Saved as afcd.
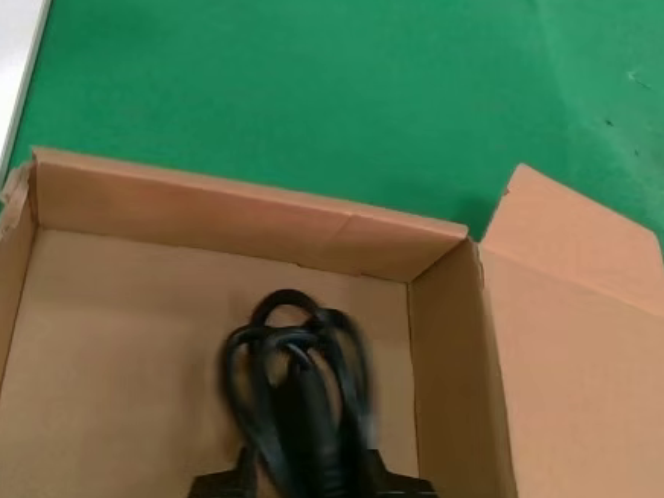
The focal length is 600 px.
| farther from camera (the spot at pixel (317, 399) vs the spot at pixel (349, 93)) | The spot at pixel (349, 93) |
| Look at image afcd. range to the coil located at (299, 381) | 20.5 cm |
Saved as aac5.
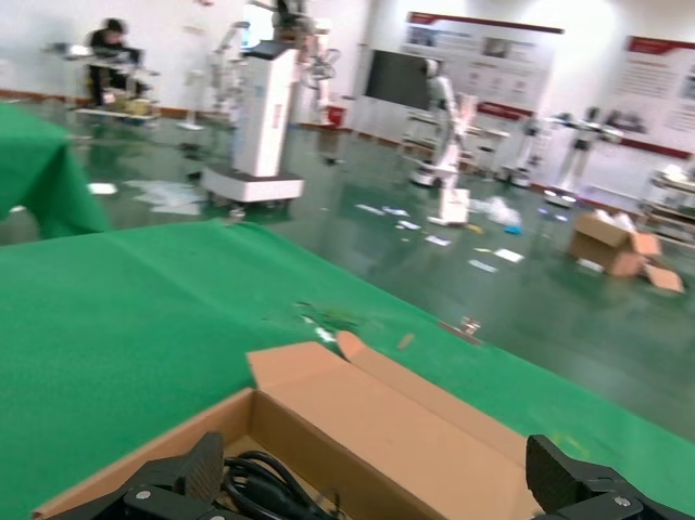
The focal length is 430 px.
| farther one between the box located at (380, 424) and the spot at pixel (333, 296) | The spot at pixel (333, 296) |
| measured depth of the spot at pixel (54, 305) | 49.8 cm |
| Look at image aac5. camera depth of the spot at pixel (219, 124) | 537.2 cm |
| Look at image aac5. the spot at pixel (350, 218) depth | 354.5 cm |
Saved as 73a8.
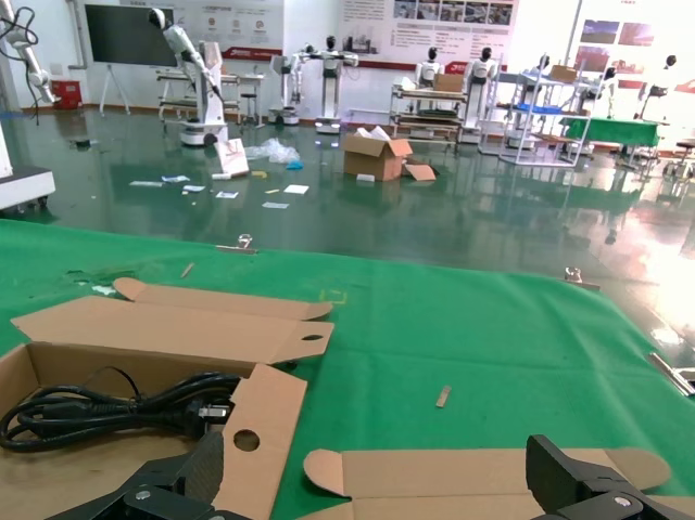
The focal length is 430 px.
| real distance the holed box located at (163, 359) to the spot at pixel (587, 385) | 45.9 cm |
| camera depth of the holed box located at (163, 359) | 39.3 cm |
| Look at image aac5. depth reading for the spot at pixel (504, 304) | 269.7 cm |
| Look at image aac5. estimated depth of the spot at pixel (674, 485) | 46.5 cm |
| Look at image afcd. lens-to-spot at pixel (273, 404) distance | 20.9 cm |
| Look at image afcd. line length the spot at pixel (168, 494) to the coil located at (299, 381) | 6.8 cm |
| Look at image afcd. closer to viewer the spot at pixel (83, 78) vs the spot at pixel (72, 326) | The spot at pixel (72, 326) |
